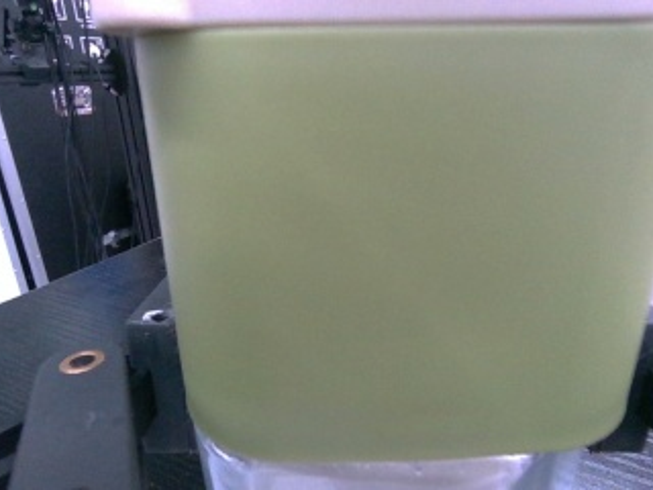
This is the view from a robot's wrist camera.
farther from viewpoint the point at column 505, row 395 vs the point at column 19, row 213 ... the point at column 19, row 213
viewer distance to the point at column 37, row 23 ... 37.8 in
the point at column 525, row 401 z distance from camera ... 2.5 in
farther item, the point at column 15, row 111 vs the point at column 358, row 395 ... the point at column 15, row 111
